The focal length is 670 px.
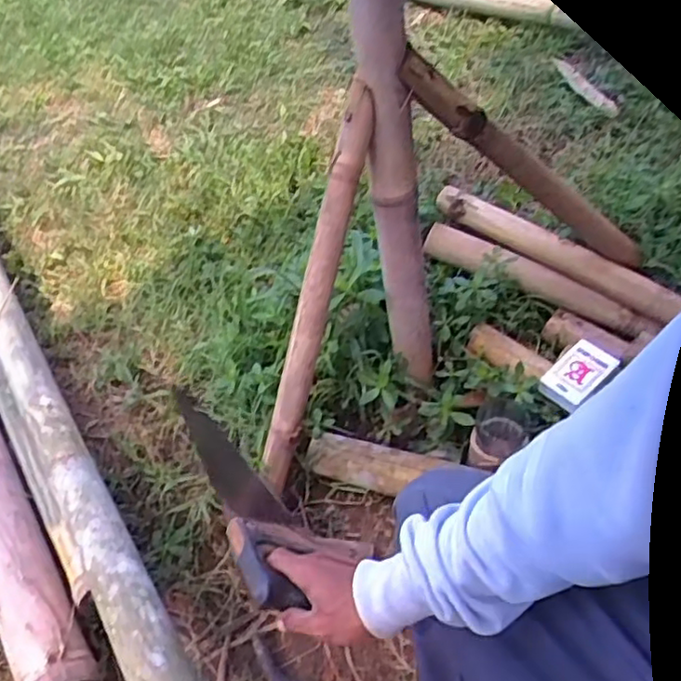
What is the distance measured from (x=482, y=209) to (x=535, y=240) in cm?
9.8

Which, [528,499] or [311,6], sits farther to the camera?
[311,6]

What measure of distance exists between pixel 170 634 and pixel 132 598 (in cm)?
5.4

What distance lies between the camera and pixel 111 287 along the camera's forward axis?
1.185 meters

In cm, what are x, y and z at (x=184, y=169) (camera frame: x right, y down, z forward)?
(-32.0, -35.1, 138.3)

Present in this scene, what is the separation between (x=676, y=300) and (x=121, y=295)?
88.2cm

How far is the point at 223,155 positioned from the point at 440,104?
0.784 m

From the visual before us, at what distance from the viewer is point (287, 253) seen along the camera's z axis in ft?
3.858

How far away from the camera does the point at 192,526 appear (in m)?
0.904

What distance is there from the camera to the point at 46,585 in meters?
0.796

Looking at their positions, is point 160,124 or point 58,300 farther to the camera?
point 160,124

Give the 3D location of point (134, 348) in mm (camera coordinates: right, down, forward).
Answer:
(-327, 13, 1070)

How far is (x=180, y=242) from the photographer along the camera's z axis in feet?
3.918

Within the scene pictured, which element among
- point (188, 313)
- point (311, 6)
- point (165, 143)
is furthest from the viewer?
point (311, 6)

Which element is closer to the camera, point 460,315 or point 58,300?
point 460,315

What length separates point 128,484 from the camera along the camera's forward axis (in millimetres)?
950

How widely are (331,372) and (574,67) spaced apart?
2.853 ft

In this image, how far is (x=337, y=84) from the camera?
1.502 m

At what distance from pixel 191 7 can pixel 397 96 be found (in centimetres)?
144.1

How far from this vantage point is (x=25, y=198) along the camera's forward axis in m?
1.403

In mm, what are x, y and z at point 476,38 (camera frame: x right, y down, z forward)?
(307, -681, 1519)

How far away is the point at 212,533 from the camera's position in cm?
90.3

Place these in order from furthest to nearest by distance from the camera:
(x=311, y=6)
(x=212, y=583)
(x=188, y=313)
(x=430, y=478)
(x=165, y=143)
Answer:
(x=311, y=6) > (x=165, y=143) > (x=188, y=313) > (x=212, y=583) > (x=430, y=478)
